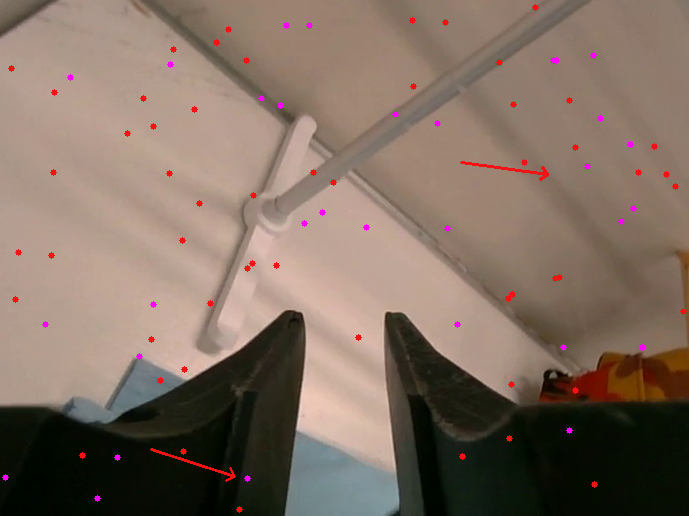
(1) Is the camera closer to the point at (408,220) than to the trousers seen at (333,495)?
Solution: no
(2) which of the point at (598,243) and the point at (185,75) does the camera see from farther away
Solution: the point at (598,243)
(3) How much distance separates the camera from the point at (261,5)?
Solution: around 0.636 m
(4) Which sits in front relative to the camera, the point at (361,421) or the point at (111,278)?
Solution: the point at (111,278)
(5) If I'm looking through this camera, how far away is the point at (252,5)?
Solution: around 0.640 m
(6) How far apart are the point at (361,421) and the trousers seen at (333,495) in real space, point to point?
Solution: around 0.102 m
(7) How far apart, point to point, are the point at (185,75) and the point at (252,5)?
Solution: around 0.124 m
